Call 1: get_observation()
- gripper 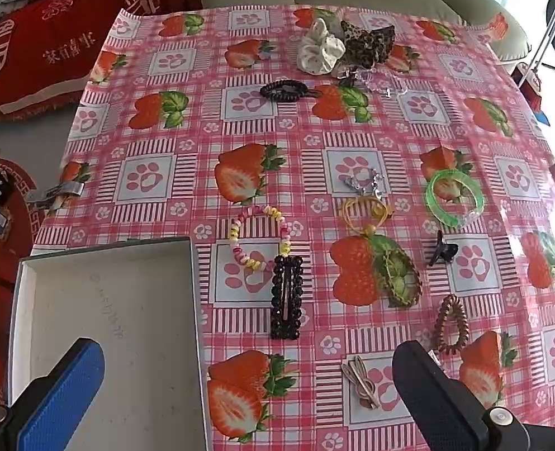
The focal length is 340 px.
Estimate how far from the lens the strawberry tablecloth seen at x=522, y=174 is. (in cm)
41.0
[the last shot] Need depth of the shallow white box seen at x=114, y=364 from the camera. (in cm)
28.9
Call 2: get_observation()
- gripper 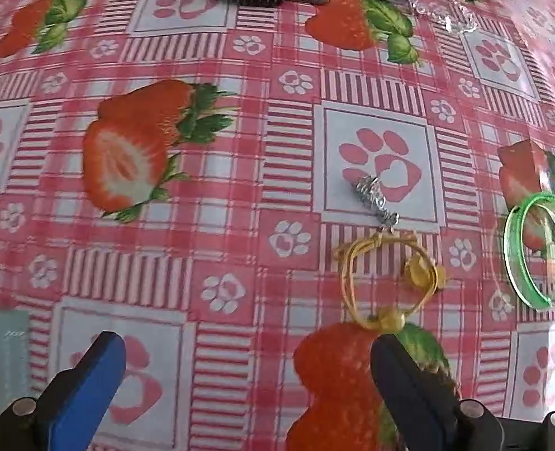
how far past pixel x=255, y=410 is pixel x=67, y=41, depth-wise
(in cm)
4.8
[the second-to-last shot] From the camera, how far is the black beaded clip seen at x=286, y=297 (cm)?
31.8
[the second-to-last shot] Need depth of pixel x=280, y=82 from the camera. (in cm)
45.7
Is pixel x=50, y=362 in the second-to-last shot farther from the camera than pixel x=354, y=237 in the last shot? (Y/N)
Y
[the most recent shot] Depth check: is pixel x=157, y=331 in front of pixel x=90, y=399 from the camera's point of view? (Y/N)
N
